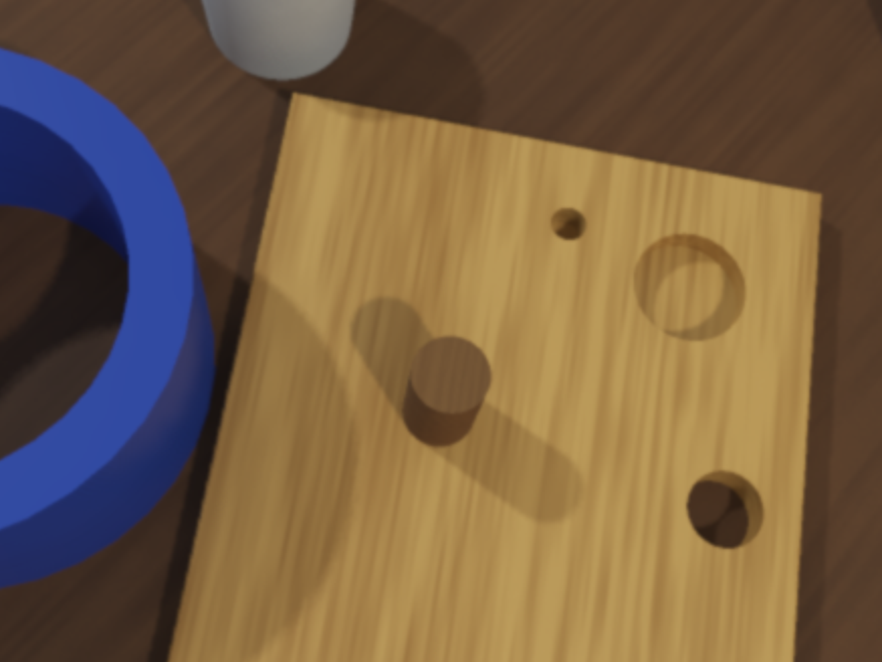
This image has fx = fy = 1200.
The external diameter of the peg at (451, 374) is 0.016 metres.
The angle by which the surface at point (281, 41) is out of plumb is 3°.
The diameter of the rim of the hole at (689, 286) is 0.027 metres.
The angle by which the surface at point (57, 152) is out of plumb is 0°.
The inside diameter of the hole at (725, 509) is 0.017 metres.
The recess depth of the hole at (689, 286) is 0.007 metres.
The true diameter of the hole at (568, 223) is 0.008 metres.
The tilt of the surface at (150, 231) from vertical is 90°.
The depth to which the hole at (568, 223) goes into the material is 0.008 metres.
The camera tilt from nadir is 21°.
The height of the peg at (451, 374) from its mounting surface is 0.026 metres.
